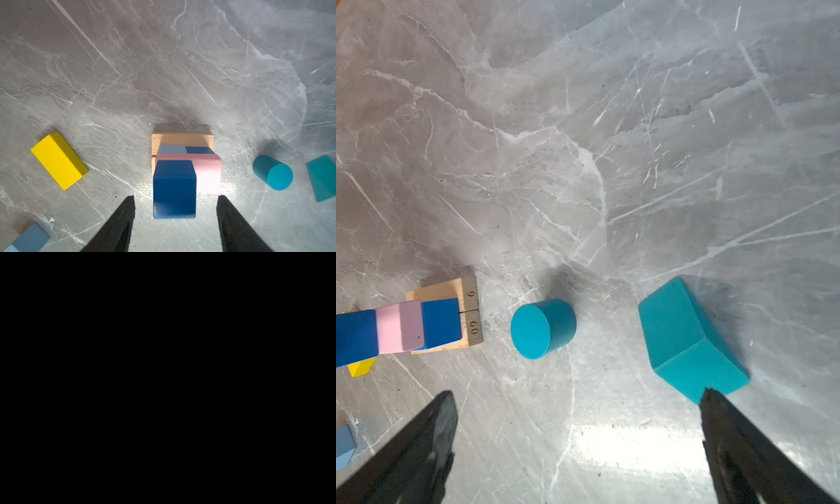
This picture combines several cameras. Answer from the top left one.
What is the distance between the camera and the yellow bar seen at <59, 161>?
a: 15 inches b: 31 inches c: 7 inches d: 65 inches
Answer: c
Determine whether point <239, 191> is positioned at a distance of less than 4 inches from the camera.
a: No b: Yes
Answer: a
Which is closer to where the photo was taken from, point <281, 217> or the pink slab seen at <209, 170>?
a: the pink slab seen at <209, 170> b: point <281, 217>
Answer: a
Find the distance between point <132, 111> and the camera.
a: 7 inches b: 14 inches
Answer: a
